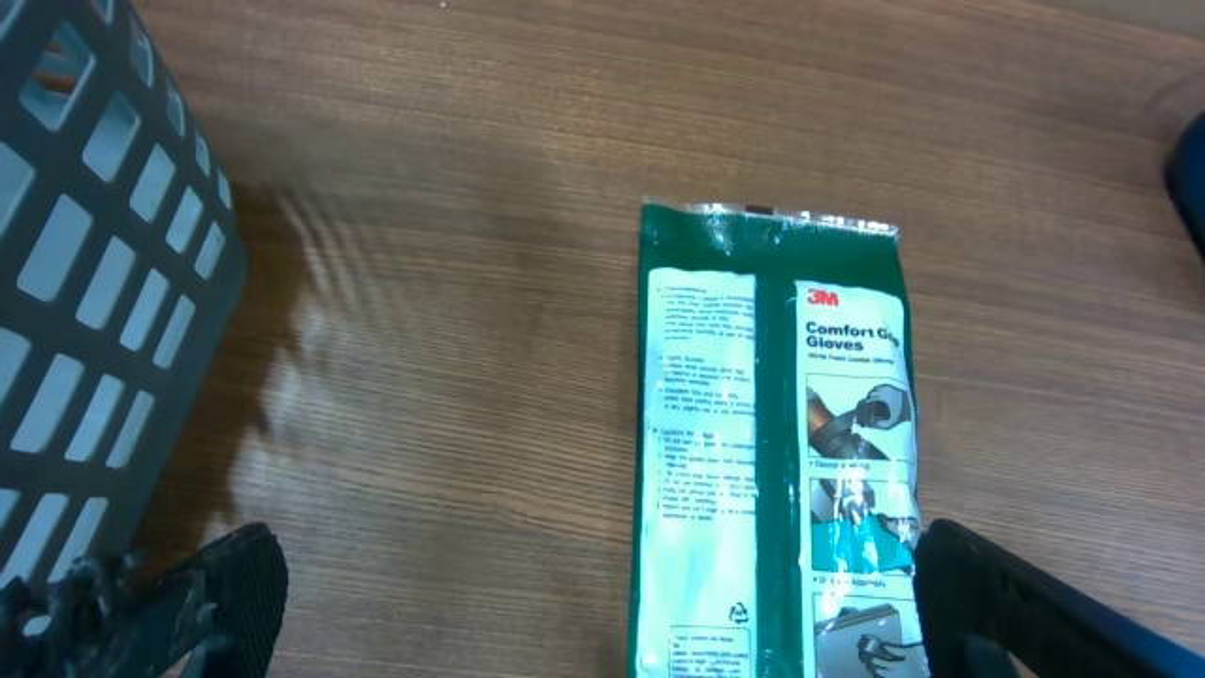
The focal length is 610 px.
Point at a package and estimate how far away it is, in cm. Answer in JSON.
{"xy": [776, 460], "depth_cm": 26.6}
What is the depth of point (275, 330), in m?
0.276
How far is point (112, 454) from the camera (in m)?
0.197
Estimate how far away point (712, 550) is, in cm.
25.3
